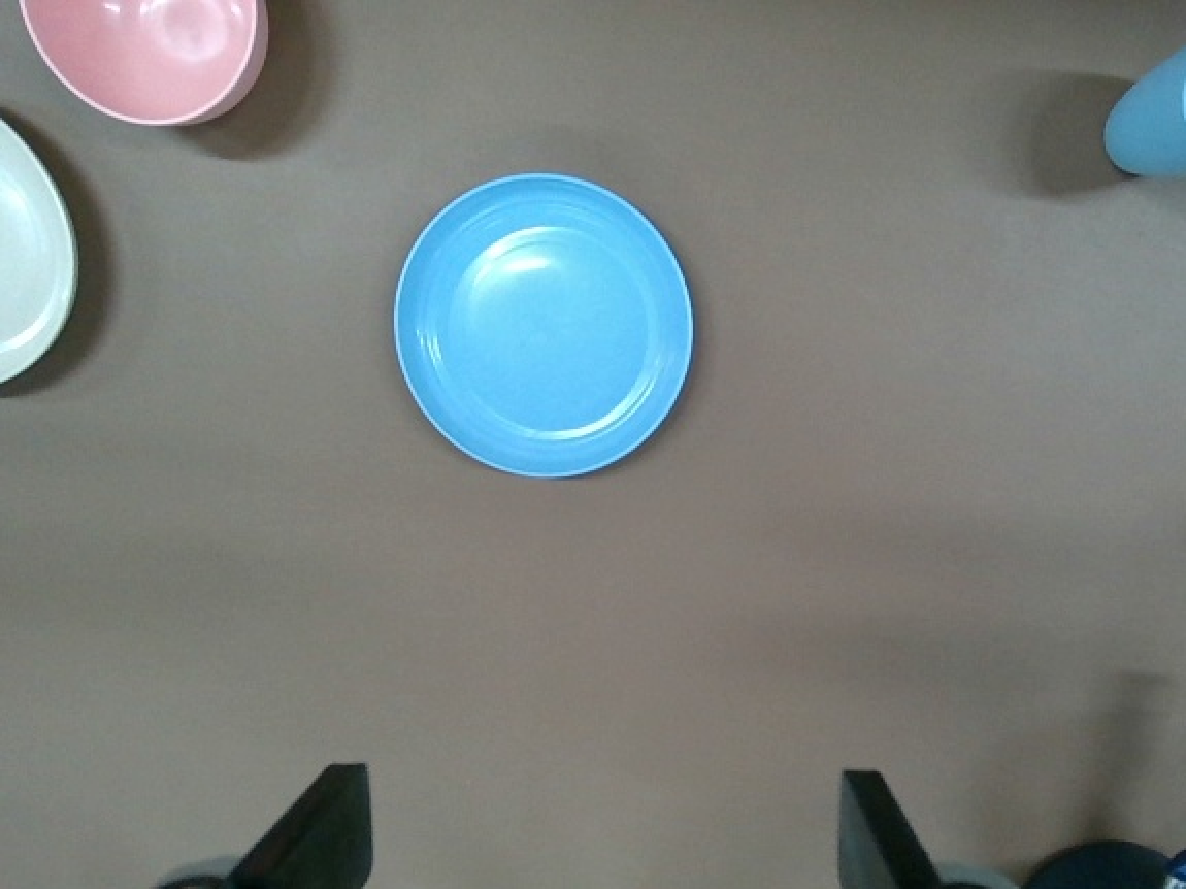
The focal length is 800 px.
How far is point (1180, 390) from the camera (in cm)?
56.5
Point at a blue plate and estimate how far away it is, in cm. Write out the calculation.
Location: (541, 322)
Edges: (544, 174), (544, 477)
Span in pixels = 477 - 174 = 303 px
True span ≈ 20.1 cm
Distance from the camera = focal length * true span / span in pixels = 800 * 20.1 / 303 = 53.1 cm
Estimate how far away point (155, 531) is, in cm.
58.7
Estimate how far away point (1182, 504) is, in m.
0.583
